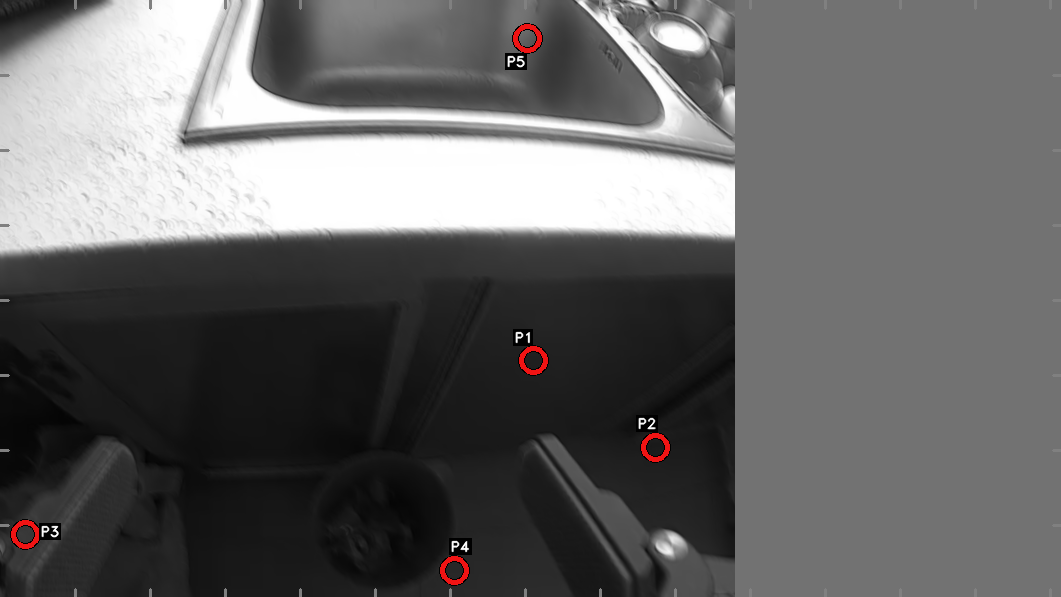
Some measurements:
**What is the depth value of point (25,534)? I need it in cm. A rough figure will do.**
7

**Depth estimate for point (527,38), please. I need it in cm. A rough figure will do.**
55

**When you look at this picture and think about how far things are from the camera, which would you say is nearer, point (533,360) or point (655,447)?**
point (533,360)

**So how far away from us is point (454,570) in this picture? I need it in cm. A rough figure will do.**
81

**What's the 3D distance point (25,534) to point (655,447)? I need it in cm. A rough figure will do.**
118

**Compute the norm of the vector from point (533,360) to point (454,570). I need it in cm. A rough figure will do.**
55

